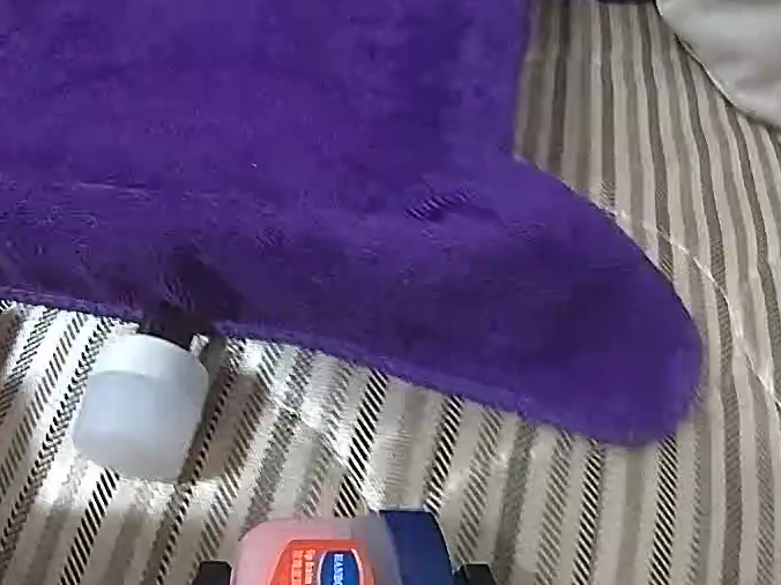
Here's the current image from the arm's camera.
Is the strip of image to the left of the towel seen at column 147, row 127 narrower than the strip to its right?
=> yes
Which half of the photo should I crop off to keep the part of the towel seen at column 147, row 127, right or left?
=> right
